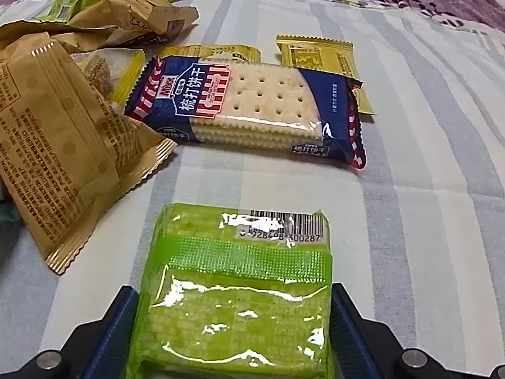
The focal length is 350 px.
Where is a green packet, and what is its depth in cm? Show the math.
Pixel: (233, 307)
Edges: (138, 298), (332, 305)
Apparent size = sqrt((332 - 138)**2 + (305 - 298)**2) = 194 px
True size ~ 6.0 cm
Depth = focal length * true size / apparent size = 350 * 6.0 / 194 = 10.8 cm
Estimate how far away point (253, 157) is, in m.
0.166
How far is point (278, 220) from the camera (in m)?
0.118
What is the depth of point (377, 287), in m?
0.125
